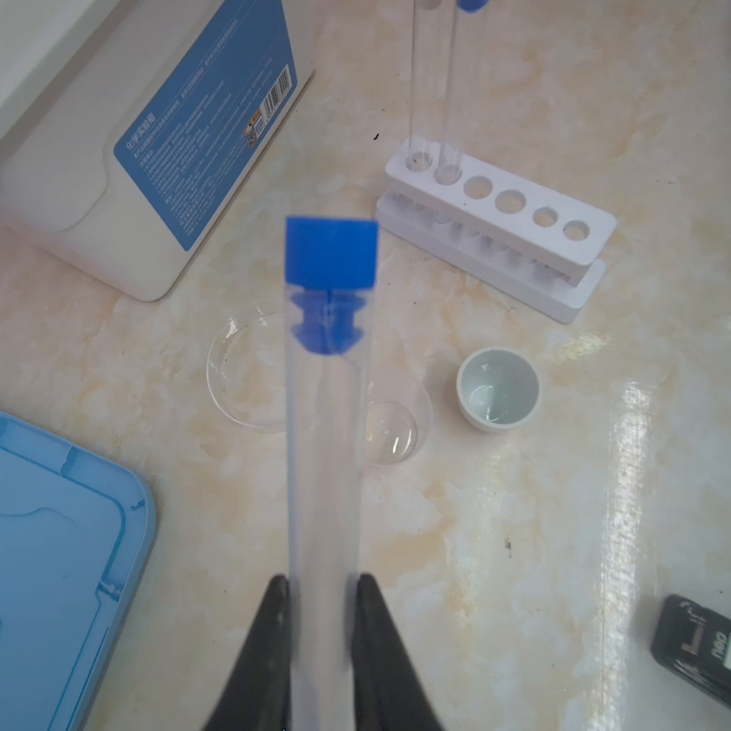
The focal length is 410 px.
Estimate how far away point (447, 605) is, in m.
0.227
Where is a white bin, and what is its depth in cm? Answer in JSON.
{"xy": [101, 115], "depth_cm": 22.3}
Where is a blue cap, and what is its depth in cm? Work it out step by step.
Location: (337, 242)
Edges: (285, 251), (376, 256)
Span in pixels = √((376 - 285)² + (256 - 251)²) = 91 px
True span ≈ 1.4 cm
Distance = focal length · true span / span in pixels = 410 · 1.4 / 91 = 6.3 cm
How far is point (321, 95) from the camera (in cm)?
38.4
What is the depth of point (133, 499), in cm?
28.3
